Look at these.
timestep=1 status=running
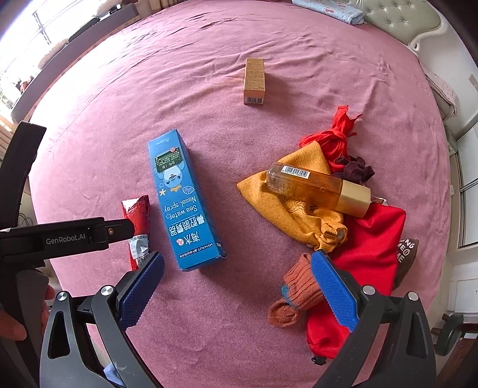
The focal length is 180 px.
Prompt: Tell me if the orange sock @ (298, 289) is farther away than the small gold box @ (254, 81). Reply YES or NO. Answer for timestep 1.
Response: NO

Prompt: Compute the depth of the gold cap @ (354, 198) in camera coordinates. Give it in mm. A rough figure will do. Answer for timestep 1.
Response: 162

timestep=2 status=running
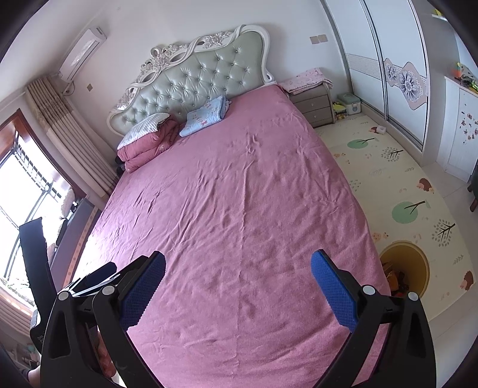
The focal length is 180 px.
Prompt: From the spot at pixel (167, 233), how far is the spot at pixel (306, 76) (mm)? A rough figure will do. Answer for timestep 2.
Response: 1887

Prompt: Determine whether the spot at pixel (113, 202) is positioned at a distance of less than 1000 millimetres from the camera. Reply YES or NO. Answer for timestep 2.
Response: NO

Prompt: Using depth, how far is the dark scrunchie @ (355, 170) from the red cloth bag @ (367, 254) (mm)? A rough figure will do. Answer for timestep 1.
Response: 103

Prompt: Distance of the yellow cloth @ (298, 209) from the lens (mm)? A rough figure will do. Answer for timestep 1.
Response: 199

